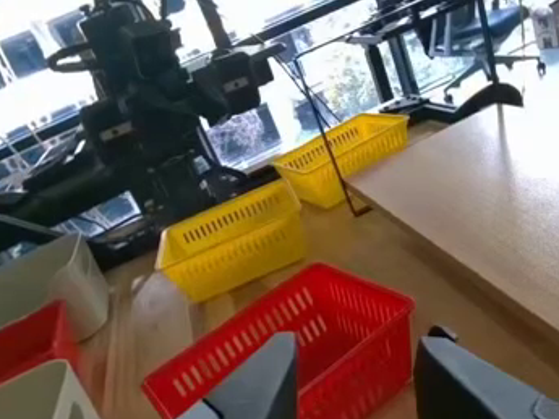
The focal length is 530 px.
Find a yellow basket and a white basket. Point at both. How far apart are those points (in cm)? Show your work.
Yellow basket: pixel (240, 240), depth ≈ 51.8 cm
White basket: pixel (57, 275), depth ≈ 53.8 cm
Offset across the image ≈ 19.5 cm
Depth offset = 53.8 - 51.8 = 2.0 cm
Straight-line distance = sqrt(offset across the image^2 + depth offset^2) = sqrt(19.5^2 + 2.0^2) = 19.6 cm
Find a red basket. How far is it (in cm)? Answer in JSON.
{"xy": [344, 316], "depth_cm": 37.6}
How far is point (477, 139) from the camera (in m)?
0.531
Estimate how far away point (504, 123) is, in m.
0.541
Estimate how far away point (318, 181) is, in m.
0.614
